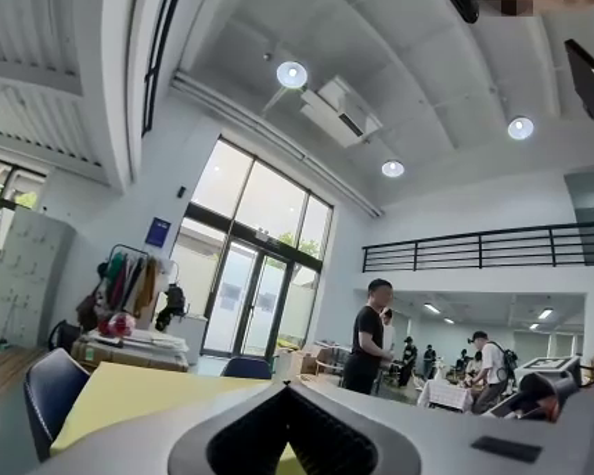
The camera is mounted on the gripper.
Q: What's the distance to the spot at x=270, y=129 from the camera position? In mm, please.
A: 4323
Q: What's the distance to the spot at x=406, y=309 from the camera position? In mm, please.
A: 6190
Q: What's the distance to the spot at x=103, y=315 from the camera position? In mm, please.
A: 1901
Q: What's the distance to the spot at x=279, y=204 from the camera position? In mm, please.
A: 5034
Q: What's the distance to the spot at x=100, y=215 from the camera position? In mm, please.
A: 2520
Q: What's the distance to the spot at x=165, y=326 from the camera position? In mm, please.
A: 2520
